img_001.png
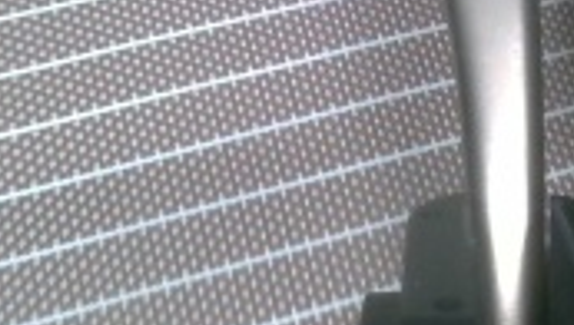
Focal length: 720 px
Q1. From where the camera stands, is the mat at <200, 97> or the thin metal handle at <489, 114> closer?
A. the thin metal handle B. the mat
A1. A.

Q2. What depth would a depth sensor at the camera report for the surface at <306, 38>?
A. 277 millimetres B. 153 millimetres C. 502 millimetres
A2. B.

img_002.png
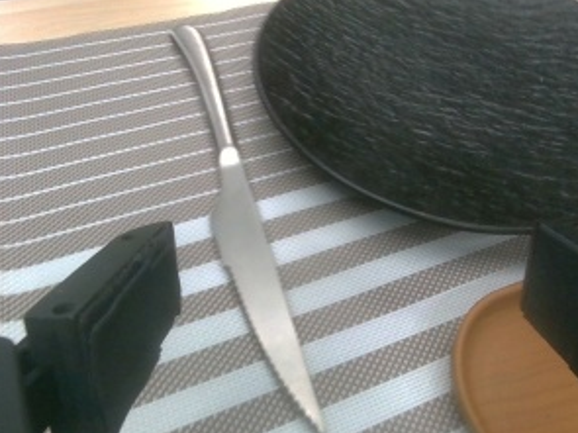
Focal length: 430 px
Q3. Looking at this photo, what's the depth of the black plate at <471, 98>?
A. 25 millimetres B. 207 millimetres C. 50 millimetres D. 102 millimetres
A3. B.

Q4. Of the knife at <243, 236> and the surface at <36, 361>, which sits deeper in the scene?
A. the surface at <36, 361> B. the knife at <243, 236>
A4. B.

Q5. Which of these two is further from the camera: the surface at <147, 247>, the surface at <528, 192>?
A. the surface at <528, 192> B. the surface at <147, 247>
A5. A.

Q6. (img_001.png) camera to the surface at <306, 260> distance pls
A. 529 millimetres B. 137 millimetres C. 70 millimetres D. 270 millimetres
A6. B.

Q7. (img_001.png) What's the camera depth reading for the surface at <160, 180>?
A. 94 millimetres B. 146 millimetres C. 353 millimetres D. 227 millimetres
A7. B.

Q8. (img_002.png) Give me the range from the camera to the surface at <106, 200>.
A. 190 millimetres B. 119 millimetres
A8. A.

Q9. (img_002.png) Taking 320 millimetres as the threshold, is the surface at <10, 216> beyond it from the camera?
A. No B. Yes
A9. A.

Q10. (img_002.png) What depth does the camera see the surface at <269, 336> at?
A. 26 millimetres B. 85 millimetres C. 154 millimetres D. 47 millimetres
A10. C.

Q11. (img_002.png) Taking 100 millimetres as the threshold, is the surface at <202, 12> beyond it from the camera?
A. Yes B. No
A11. A.

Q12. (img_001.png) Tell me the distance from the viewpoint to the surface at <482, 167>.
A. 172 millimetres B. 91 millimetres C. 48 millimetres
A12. B.

